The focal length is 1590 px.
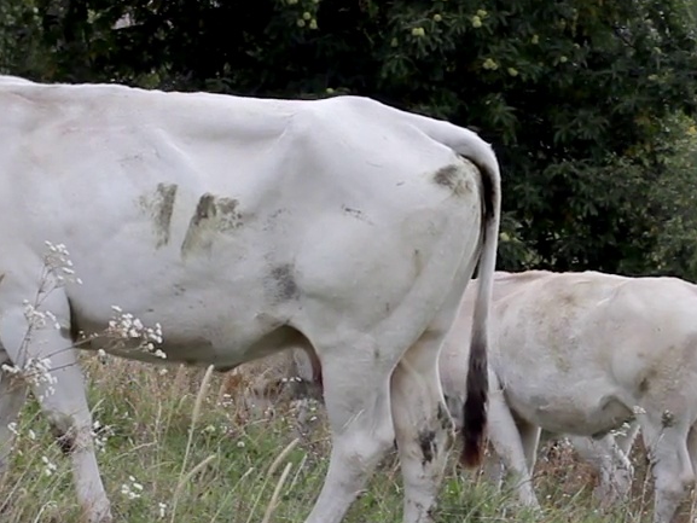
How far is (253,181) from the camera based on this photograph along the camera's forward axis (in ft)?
20.0

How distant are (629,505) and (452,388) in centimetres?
262

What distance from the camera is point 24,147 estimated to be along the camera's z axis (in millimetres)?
6279

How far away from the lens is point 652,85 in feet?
54.5

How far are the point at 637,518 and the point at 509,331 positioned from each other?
10.9 feet

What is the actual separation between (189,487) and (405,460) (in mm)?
873

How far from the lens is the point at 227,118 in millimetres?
6264

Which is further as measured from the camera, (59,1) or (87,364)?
(59,1)

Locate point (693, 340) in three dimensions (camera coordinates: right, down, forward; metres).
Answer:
(2.19, 0.50, 9.99)

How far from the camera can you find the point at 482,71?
1541 cm

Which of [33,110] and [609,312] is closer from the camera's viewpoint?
[33,110]

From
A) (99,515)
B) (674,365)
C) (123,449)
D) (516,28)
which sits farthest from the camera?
(516,28)

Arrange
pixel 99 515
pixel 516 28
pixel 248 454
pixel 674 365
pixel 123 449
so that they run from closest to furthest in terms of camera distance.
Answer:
pixel 99 515 < pixel 123 449 < pixel 248 454 < pixel 674 365 < pixel 516 28

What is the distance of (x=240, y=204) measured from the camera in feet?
19.9

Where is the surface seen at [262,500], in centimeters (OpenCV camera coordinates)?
(-37, 104, 692)

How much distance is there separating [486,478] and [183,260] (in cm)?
316

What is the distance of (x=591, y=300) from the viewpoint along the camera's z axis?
10.4 metres

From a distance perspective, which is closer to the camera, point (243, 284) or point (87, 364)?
point (243, 284)

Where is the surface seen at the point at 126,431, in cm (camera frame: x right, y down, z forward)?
(-112, 86, 810)

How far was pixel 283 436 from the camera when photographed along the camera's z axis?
887cm

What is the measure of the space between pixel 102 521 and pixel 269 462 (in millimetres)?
2130

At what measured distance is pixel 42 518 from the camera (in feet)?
18.0

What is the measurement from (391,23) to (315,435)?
7.05m
